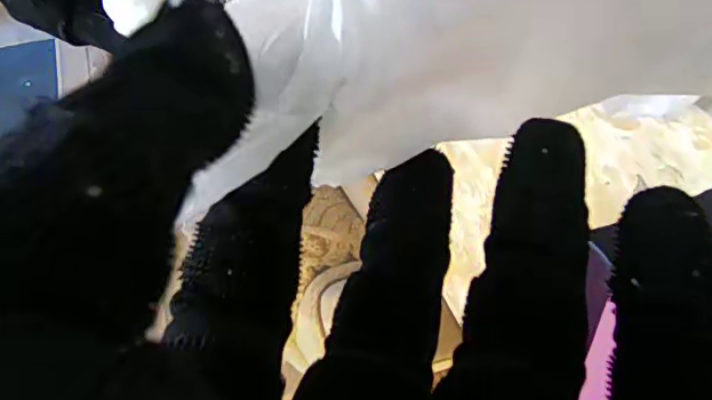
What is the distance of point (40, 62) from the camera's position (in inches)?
32.74

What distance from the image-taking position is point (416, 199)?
0.137 m

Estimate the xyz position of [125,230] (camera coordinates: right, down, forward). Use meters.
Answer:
(-0.022, 0.003, 0.058)

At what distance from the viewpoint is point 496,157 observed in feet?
1.334

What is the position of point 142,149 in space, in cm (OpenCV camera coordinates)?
(-2.2, -0.5, 6.1)

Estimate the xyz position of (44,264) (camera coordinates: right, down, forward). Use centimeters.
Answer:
(-2.6, 0.5, 5.2)

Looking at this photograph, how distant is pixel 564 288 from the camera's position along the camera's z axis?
120 mm

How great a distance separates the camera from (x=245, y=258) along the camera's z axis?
113mm

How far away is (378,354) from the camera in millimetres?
121

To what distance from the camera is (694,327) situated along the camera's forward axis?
116 mm

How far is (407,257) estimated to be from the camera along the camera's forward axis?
0.133 m

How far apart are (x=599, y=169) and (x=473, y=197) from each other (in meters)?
0.151

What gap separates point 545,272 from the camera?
0.121 m
